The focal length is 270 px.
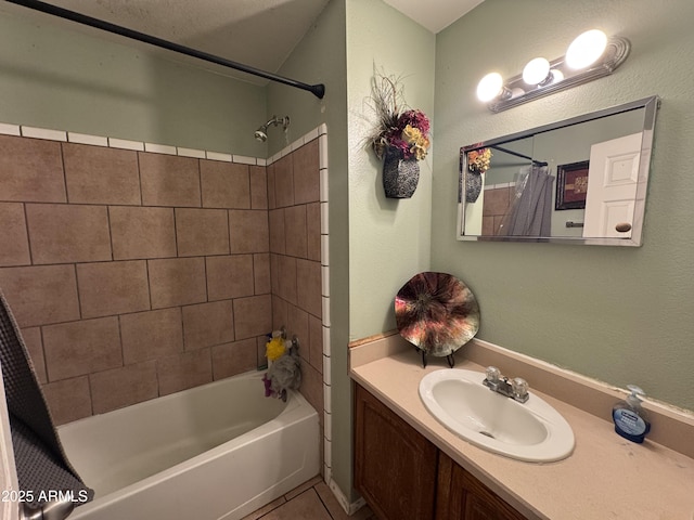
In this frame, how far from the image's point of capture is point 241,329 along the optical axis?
5.90 feet

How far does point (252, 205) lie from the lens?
1763 millimetres

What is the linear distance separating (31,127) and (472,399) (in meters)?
2.23

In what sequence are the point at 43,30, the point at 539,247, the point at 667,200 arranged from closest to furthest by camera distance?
the point at 667,200 → the point at 539,247 → the point at 43,30

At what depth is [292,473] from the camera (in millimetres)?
1380

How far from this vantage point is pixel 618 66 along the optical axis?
82 cm

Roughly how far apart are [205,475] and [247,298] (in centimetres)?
93

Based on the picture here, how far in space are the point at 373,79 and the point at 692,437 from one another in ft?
5.02

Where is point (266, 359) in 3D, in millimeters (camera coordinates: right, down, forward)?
(-564, 693, 1896)

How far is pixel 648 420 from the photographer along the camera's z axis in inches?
31.1

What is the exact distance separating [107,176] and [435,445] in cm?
187

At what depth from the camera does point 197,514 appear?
1146 millimetres

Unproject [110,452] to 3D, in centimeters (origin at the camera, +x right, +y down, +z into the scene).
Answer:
(-129, 104, 147)

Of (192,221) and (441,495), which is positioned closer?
(441,495)

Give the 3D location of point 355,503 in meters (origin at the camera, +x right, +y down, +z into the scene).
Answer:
(0.04, 1.15, 1.28)

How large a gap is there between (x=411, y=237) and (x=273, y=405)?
139 centimetres

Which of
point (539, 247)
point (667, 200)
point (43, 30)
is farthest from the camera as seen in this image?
point (43, 30)

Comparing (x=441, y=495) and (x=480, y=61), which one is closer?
(x=441, y=495)

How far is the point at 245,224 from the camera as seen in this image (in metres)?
1.75

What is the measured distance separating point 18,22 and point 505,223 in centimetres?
224

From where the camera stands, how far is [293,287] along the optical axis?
157cm

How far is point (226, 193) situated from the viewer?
1673mm

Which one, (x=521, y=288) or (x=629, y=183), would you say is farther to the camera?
(x=521, y=288)
